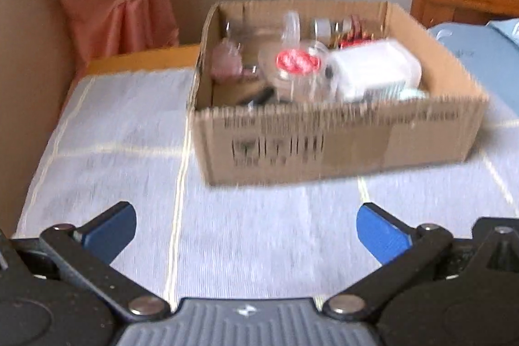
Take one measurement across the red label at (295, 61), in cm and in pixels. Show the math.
Actual size ≈ 4.3 cm
Edges: (276, 58), (320, 65)
Apparent size = √((320 - 276)² + (65 - 58)²) = 45 px
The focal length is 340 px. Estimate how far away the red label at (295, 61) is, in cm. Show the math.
Distance = focal length · actual size / apparent size = 340 · 4.3 / 45 = 32.5 cm
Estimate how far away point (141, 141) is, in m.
0.324
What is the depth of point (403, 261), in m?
0.073
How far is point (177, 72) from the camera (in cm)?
42.3
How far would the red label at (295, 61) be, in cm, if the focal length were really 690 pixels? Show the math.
Distance = focal length · actual size / apparent size = 690 · 4.3 / 45 = 65.9 cm
